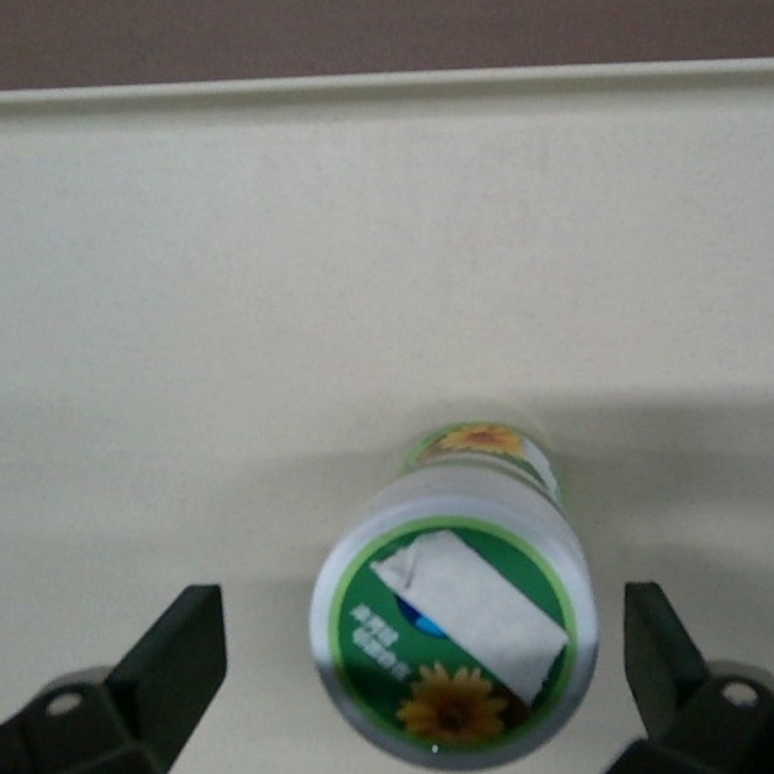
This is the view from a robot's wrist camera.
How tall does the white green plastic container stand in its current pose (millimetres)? about 99 mm
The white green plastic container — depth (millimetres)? about 113 mm
